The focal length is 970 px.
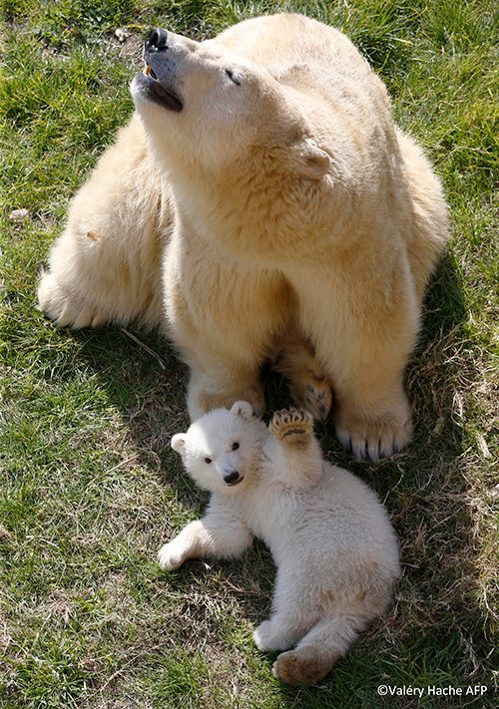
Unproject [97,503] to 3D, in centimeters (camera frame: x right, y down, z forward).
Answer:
(-71, 70, 452)

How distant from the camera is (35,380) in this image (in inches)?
194

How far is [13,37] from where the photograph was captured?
231 inches

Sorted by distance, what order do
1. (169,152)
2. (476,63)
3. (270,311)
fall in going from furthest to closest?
(476,63) > (270,311) > (169,152)

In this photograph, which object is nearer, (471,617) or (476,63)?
(471,617)

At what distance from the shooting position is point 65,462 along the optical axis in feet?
15.3

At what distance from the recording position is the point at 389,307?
400 centimetres

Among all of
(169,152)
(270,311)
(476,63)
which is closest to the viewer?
(169,152)

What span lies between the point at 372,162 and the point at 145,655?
2253 mm

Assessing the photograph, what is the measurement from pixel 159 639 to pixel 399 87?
3323mm

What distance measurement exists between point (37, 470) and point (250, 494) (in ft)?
3.83

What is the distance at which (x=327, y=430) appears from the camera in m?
4.57

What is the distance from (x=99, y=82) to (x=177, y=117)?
2.60 metres

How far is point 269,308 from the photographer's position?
4105 mm

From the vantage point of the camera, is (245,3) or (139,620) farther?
(245,3)

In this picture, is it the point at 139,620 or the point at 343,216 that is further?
the point at 139,620

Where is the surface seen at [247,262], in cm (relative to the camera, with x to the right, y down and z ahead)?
(-1, -35, 371)

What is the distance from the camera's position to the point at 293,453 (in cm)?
387

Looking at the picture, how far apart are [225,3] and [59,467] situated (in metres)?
2.95

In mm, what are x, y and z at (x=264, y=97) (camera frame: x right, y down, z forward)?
(52, -873, 3277)

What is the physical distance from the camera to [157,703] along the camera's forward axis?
3994 mm

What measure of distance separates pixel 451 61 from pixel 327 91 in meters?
1.99

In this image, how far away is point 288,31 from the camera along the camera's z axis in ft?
13.9
